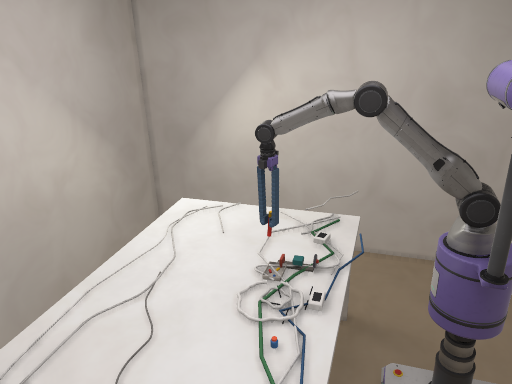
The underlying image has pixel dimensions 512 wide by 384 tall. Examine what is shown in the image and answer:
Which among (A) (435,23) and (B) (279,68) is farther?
(B) (279,68)

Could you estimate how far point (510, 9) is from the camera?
8.767 feet

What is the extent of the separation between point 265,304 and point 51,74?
2.06 m

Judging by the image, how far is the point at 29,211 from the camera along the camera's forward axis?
263.4 cm

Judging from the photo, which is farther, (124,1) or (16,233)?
(124,1)

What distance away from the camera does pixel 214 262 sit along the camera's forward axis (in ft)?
7.07

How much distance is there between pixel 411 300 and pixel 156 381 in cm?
212.8

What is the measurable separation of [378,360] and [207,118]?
2304 mm

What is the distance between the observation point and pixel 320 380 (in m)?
1.43

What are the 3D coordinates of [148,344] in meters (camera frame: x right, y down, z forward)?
(-0.418, 0.593, 1.618)

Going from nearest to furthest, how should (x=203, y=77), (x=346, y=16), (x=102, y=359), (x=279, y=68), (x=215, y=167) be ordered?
(x=102, y=359)
(x=346, y=16)
(x=279, y=68)
(x=203, y=77)
(x=215, y=167)

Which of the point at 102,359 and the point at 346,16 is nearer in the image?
the point at 102,359

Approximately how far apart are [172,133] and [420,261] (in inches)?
95.21

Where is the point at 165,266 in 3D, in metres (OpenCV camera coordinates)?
(-0.464, 0.382, 2.133)

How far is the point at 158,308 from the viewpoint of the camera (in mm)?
1821

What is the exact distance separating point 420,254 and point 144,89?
9.105 feet

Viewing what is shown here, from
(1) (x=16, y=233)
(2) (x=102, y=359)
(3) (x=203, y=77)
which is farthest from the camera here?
(3) (x=203, y=77)

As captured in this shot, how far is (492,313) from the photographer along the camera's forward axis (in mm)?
1589

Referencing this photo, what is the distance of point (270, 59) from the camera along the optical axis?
325.7 cm

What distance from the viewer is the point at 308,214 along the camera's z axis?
8.697ft

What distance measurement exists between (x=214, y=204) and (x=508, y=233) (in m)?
1.85

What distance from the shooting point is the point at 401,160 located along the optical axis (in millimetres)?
3239

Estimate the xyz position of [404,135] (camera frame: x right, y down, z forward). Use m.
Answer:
(0.547, -0.208, 1.533)
